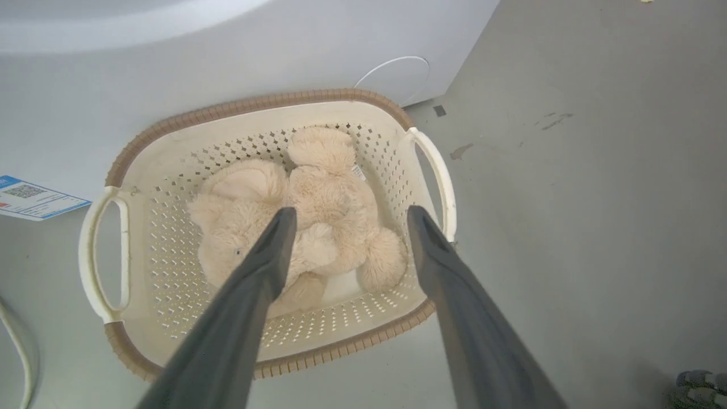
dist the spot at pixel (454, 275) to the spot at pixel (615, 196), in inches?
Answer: Roughly 20.9 in in a straight line.
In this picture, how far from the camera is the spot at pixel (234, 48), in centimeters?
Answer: Around 22.4 cm.
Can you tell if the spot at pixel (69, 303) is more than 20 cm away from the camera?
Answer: Yes.
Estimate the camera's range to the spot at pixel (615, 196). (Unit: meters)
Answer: Maybe 0.430 m.
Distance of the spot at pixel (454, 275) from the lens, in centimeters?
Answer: About 7.4 cm from the camera.
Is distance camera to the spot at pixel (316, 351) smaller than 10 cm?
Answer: No.
